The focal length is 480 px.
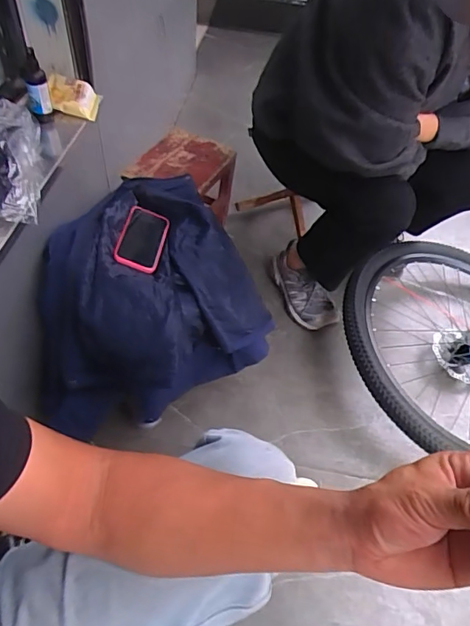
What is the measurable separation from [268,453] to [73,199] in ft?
2.87

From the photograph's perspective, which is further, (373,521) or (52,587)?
(52,587)

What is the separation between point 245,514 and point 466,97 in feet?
2.82

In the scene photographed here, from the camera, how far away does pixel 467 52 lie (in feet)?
2.50

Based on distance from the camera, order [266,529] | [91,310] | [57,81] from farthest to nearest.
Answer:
[57,81], [91,310], [266,529]

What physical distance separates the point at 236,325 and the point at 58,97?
0.58 meters

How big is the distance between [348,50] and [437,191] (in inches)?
17.83

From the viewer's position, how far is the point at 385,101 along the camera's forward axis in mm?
745

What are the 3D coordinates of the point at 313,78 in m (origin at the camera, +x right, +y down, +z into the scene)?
(0.138, -0.414, 0.852)

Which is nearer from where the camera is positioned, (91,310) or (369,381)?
(91,310)

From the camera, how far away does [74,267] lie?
85.4cm

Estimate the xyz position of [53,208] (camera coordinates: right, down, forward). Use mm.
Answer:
(-433, -249, 1149)

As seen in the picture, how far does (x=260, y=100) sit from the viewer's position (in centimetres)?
102.2

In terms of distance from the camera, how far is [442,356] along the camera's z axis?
3.743ft

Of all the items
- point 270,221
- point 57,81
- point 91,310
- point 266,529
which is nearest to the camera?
point 266,529

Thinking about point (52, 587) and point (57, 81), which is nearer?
point (52, 587)

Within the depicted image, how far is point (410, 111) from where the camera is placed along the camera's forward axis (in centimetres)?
76.0

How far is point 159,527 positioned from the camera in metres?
0.39

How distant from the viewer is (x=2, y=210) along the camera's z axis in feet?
2.45

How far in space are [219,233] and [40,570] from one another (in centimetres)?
67.7

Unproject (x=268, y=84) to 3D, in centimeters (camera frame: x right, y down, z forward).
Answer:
(6.8, -46.6, 98.3)

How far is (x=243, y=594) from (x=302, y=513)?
174mm

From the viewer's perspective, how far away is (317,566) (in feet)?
1.18
